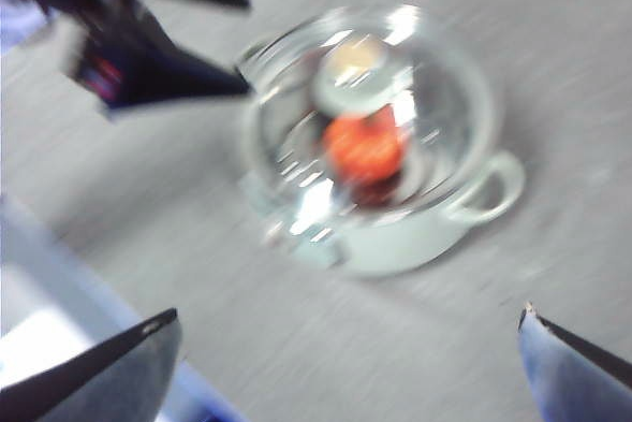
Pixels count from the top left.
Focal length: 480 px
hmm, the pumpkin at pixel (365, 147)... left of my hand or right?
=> Right, judging by the image.
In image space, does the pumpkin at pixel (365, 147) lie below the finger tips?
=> No.
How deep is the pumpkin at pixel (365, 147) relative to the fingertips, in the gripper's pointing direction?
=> 34.2 cm ahead.
